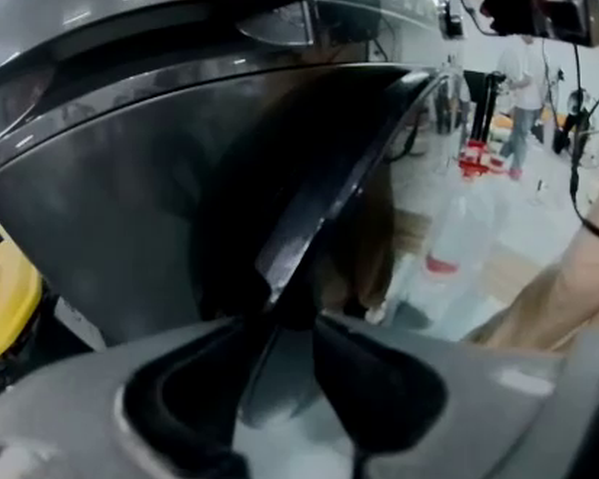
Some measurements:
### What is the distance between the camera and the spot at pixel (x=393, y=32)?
Around 5.1 in

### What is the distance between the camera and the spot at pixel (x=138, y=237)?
Around 4.2 in

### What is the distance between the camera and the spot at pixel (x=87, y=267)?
Around 3.8 in

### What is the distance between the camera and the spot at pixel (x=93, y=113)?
Around 2.4 in

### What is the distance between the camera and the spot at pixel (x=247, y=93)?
Around 3.9 in

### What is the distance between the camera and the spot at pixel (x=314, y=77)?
Around 4.5 in

